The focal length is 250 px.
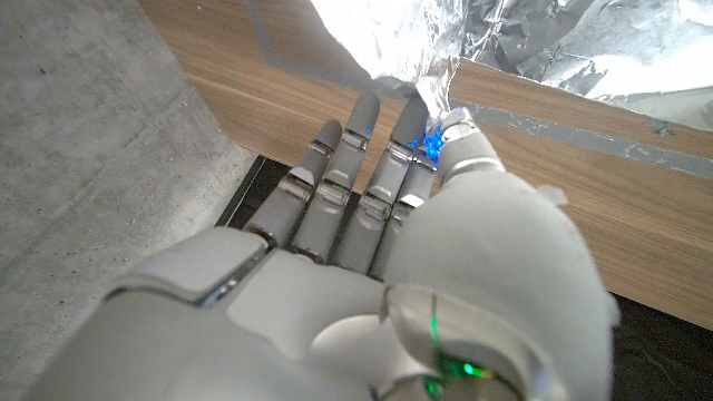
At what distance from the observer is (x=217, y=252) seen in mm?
70

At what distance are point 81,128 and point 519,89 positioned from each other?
1.846ft

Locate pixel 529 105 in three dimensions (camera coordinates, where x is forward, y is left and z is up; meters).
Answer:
(0.244, -0.166, 0.095)

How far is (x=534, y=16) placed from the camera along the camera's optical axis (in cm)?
18.9

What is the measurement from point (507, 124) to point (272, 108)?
35.7 centimetres

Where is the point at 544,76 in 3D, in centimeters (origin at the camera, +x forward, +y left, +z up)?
(21.9, -16.2, 10.9)

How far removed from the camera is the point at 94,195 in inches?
15.34

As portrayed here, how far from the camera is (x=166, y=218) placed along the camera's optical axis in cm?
51.3

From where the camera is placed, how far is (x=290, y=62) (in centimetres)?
33.0

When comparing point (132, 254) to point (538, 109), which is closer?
point (538, 109)

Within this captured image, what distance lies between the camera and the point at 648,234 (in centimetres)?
30.4

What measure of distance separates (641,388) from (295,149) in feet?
2.178

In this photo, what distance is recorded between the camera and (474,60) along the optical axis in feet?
0.764

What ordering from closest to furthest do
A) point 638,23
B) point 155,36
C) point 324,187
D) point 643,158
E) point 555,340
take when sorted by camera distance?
point 555,340
point 324,187
point 638,23
point 643,158
point 155,36

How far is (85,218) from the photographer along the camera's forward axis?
1.277ft

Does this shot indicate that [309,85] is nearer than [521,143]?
No

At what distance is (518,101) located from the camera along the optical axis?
0.246m

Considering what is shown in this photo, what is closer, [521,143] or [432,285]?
[432,285]

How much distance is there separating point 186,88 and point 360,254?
0.537 meters

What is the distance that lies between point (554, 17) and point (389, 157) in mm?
175

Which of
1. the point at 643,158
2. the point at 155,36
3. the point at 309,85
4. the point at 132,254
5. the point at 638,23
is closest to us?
the point at 638,23

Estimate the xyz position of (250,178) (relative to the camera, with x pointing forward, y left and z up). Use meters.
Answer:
(0.608, 0.272, 0.069)

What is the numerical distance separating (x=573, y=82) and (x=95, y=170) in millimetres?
618
